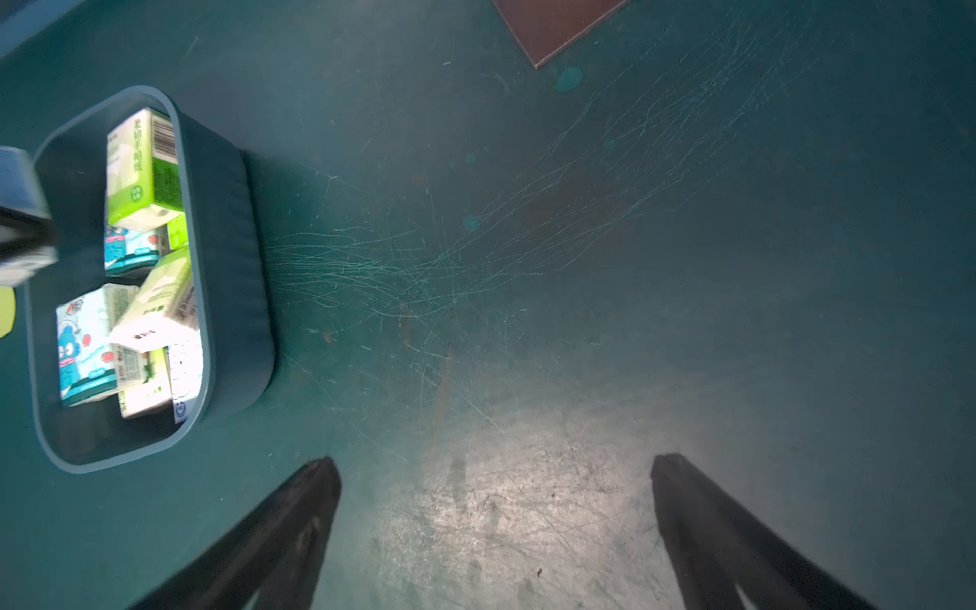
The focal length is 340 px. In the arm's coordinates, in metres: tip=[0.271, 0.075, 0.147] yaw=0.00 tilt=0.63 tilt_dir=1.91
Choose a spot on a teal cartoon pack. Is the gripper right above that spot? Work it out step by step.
Teal cartoon pack: pixel (103, 367)
Going straight down, the gripper lands at: (537, 398)
Gap right in the picture ≈ -0.310 m
Gap up in the picture ≈ 0.016 m
Picture right, in the arm's axes = (cos(yaw), sin(yaw)) = (cos(0.00), sin(0.00)) = (1.000, 0.000)
Picture up, in the arm's axes = (-sin(yaw), cos(yaw)) = (0.000, 1.000)
Move = gap right * picture right + gap up * picture up = -0.310 * (1.000, 0.000) + 0.016 * (0.000, 1.000) = (-0.310, 0.016) m
Goal = tip + move = (0.271, 0.075) + (-0.310, 0.016) = (-0.039, 0.091) m
Distance to move = sqrt((-0.310)^2 + 0.016^2) = 0.310 m
Lined up (within 0.02 m)? 0.310 >= 0.02, so no
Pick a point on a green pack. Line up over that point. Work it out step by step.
Green pack: pixel (144, 197)
Going straight down, the gripper lands at: (537, 398)
Gap right in the picture ≈ -0.281 m
Gap up in the picture ≈ 0.131 m
Picture right, in the arm's axes = (cos(yaw), sin(yaw)) = (cos(0.00), sin(0.00)) = (1.000, 0.000)
Picture up, in the arm's axes = (-sin(yaw), cos(yaw)) = (0.000, 1.000)
Move = gap right * picture right + gap up * picture up = -0.281 * (1.000, 0.000) + 0.131 * (0.000, 1.000) = (-0.281, 0.131) m
Goal = tip + move = (0.271, 0.075) + (-0.281, 0.131) = (-0.010, 0.206) m
Distance to move = sqrt((-0.281)^2 + 0.131^2) = 0.310 m
Lined up before moving (within 0.02 m)? 0.310 >= 0.02, so no
